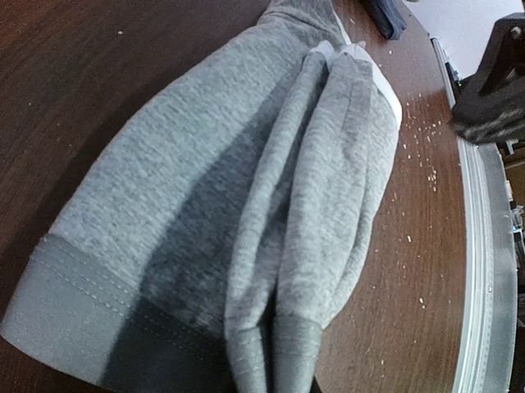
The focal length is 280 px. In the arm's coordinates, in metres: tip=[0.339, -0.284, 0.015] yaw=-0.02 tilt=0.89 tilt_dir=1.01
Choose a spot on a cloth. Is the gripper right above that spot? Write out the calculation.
Cloth: pixel (203, 255)
Spot straight below the gripper: (258, 342)
Gap right in the picture ≈ -0.031 m
Gap up in the picture ≈ 0.031 m
Picture right, in the arm's axes = (cos(yaw), sin(yaw)) = (cos(-0.02), sin(-0.02)) = (1.000, -0.020)
Picture up, in the arm's axes = (-sin(yaw), cos(yaw)) = (0.020, 1.000)
Move = gap right · picture right + gap up · picture up = -0.031 · (1.000, -0.020) + 0.031 · (0.020, 1.000) = (-0.030, 0.032) m
Target = tip + move = (0.339, -0.284) + (-0.030, 0.032) = (0.309, -0.252) m
Distance to move = √((-0.030)² + 0.032²) = 0.044 m
Lined up (within 0.02 m)? 0.044 ≥ 0.02, so no
